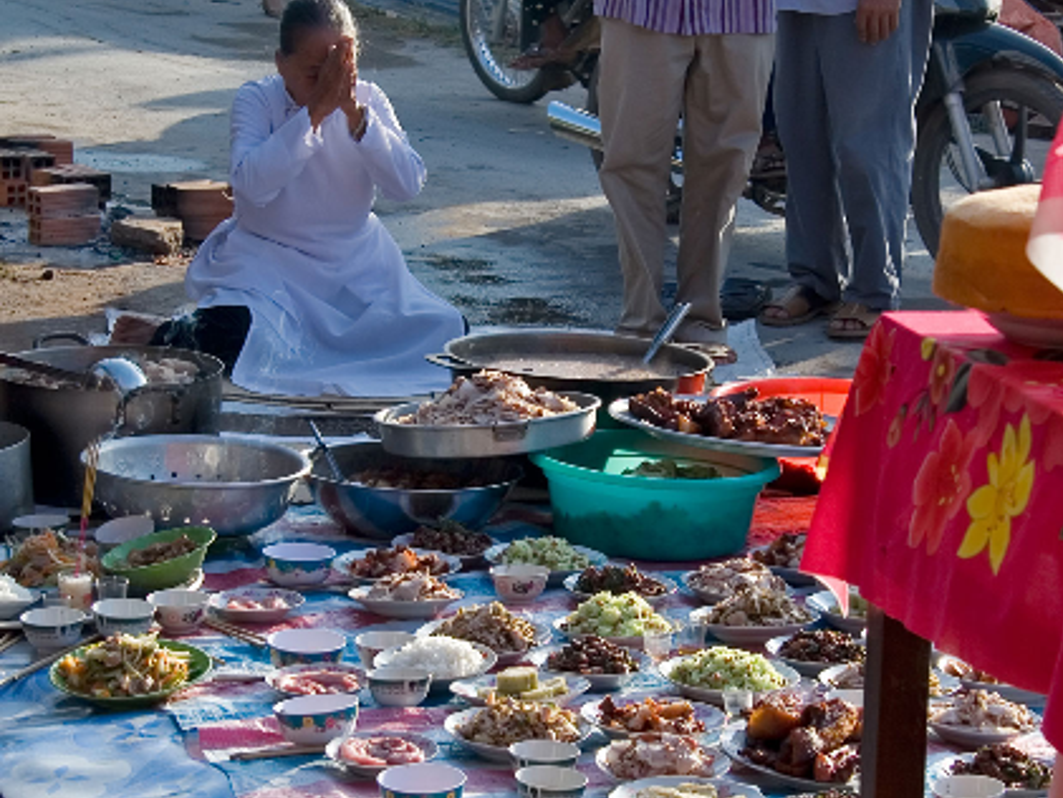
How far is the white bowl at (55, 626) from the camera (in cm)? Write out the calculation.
Endpoints: (19, 621), (91, 621)
Physical size ≈ 14.3 cm
Size in the image = 91 - 19 = 72 px
Focal length ≈ 2000 px
Depth = focal length * physical size / size in the image = 2000 * 14.3 / 72 = 397.2 cm
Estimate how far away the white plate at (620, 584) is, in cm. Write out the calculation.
Endpoints: (567, 590), (675, 586)
Physical size ≈ 23.2 cm
Size in the image = sqrt((675 - 567)^2 + (590 - 586)^2) = 108 px
Depth = focal length * physical size / size in the image = 2000 * 23.2 / 108 = 429.6 cm
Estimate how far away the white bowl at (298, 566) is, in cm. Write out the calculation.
Endpoints: (262, 557), (334, 557)
Physical size ≈ 15.6 cm
Size in the image = 334 - 262 = 72 px
Depth = focal length * physical size / size in the image = 2000 * 15.6 / 72 = 433.3 cm
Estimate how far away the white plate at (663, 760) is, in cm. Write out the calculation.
Endpoints: (595, 759), (714, 756)
Physical size ≈ 20.6 cm
Size in the image = sqrt((714 - 595)^2 + (759 - 756)^2) = 119 px
Depth = focal length * physical size / size in the image = 2000 * 20.6 / 119 = 346.2 cm
